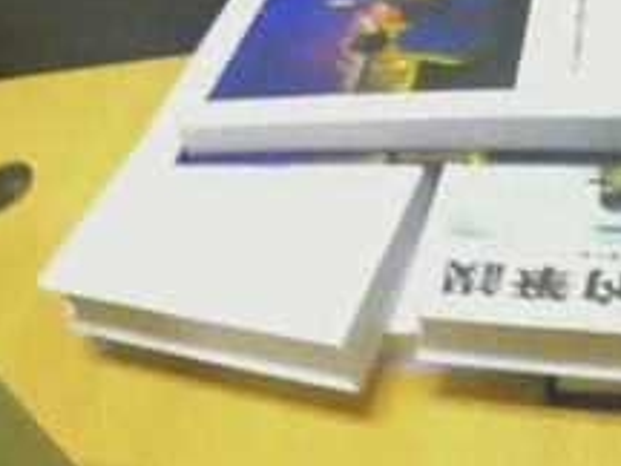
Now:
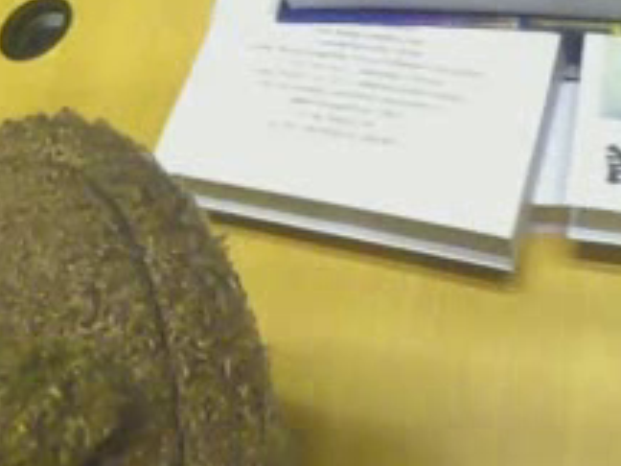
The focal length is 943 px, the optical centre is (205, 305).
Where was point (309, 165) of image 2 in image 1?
[168, 281]
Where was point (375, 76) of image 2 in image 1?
[248, 204]
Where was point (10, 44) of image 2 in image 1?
out of view
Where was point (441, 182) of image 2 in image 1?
[283, 295]
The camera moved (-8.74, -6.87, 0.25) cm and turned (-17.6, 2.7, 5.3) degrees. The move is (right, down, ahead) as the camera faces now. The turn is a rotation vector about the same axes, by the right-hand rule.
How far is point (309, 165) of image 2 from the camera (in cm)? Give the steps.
Match in image 1: (168, 281)
Lens distortion: too large to triangulate
Estimated depth ~ 39.7 cm
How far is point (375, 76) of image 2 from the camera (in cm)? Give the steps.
Match in image 1: (248, 204)
Lens distortion: too large to triangulate
Estimated depth ~ 40.3 cm
